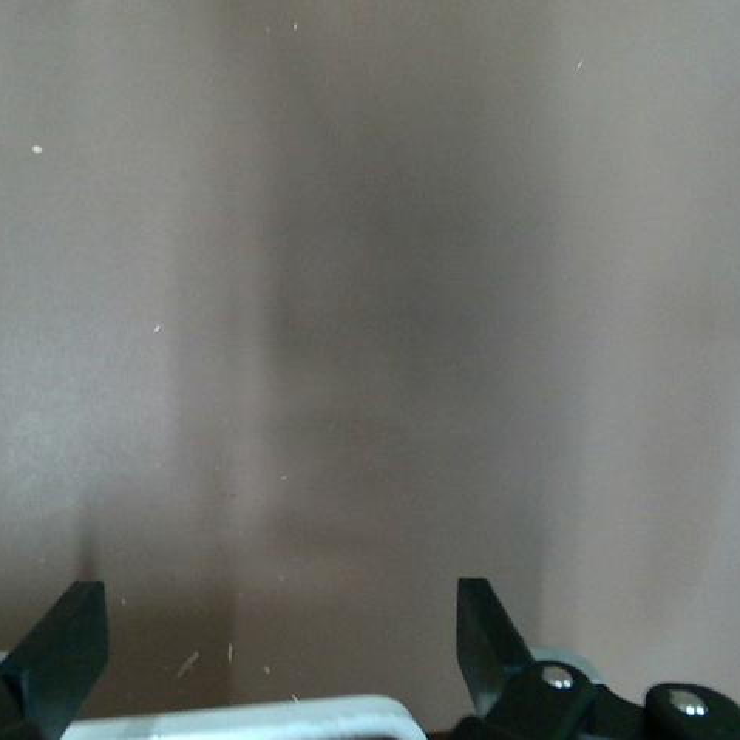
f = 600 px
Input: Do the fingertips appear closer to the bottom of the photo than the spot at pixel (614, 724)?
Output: no
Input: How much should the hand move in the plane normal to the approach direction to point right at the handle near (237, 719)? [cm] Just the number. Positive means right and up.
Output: [-1.6, -5.3]
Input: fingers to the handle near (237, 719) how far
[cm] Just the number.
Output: 6.1
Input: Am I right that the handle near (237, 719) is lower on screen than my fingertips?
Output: yes
